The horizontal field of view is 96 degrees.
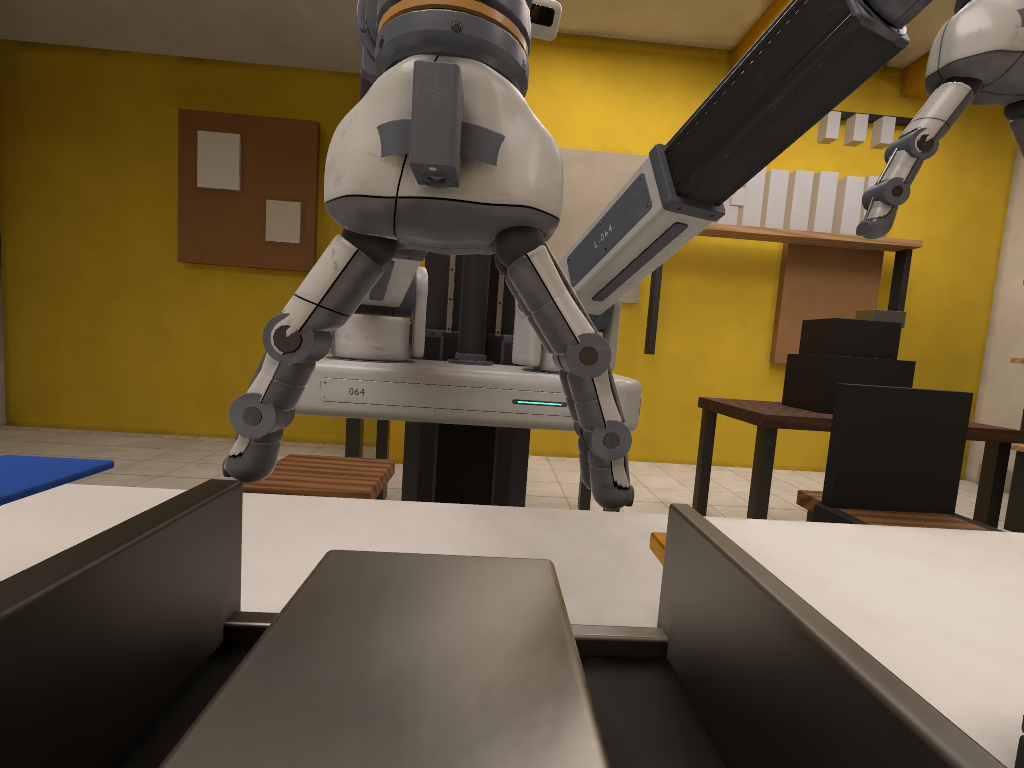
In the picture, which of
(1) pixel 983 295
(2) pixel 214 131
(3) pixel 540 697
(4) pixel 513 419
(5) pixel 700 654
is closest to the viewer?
(3) pixel 540 697

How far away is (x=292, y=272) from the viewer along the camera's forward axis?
11.836ft

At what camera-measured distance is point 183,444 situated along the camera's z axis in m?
3.425

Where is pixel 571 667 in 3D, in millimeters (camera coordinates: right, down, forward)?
(16, 75, 123)

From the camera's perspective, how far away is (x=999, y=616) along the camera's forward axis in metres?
0.296

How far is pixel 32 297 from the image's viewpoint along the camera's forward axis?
3540 mm

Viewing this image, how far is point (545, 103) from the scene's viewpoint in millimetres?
3576

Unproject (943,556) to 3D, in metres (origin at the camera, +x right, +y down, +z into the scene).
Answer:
(0.361, 0.144, 0.387)

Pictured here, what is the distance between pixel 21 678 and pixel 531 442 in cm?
373.9

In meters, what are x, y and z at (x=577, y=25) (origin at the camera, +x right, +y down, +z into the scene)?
(0.488, -2.672, 3.443)

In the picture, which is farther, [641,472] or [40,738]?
[641,472]

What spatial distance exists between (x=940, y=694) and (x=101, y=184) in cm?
493.3

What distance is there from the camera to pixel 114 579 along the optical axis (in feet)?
0.438

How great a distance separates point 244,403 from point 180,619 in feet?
0.260

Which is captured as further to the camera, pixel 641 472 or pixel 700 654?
pixel 641 472

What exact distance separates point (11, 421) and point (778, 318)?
6141 mm

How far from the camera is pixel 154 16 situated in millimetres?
2904

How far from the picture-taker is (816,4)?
39.1cm

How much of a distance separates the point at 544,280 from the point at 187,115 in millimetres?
4436

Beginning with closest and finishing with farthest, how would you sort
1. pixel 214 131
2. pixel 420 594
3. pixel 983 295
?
pixel 420 594 < pixel 214 131 < pixel 983 295

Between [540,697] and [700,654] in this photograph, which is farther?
[700,654]

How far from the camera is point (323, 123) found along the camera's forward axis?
351.9 centimetres

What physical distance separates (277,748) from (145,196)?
4.627 m
